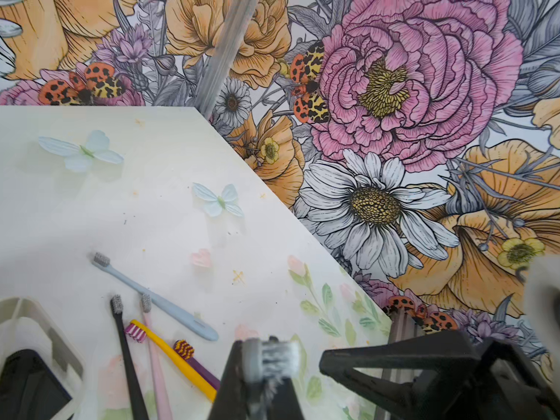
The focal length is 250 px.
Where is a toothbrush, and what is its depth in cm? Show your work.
Location: (205, 331)
Opposite edges: (94, 256), (217, 339)
Span in pixels = √((217 − 94)² + (339 − 256)²) = 148 px
True span ≈ 18.2 cm
Distance = focal length × true span / span in pixels = 250 × 18.2 / 148 = 30.7 cm
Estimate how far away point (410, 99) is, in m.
0.471
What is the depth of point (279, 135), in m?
0.646
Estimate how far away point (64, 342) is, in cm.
16.4
